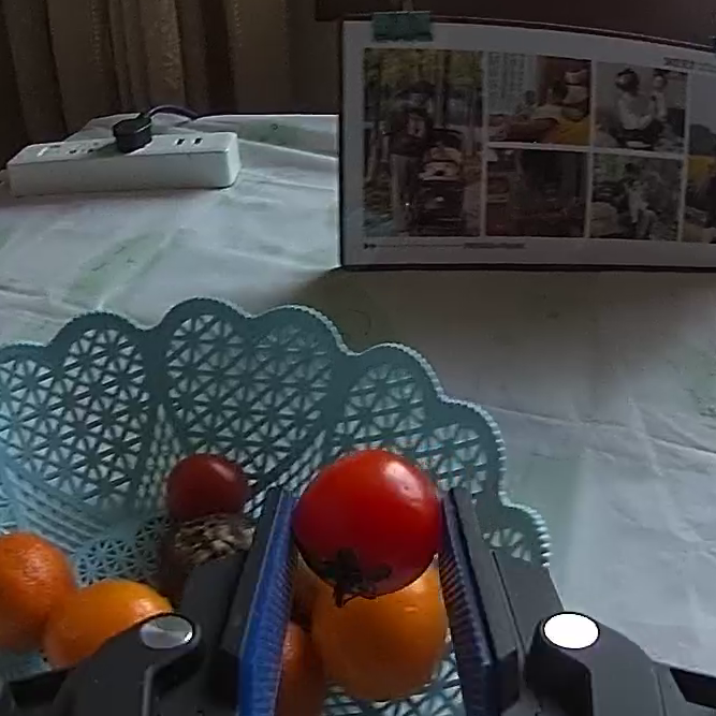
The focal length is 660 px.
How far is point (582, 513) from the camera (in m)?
0.24
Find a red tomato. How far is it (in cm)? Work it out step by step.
Location: (366, 524)
Endpoints: (316, 571), (425, 474)
Span in pixels = √((425 − 316)² + (571 − 474)²) = 146 px
Physical span ≈ 2.6 cm
Depth = focal length × physical span / span in pixels = 660 × 2.6 / 146 = 11.8 cm
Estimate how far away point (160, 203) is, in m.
0.45
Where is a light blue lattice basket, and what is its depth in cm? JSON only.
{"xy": [68, 433], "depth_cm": 23.4}
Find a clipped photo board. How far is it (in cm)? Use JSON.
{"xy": [485, 146], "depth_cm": 35.6}
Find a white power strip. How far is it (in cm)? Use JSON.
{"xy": [175, 161], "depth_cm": 45.9}
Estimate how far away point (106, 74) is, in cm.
72.7
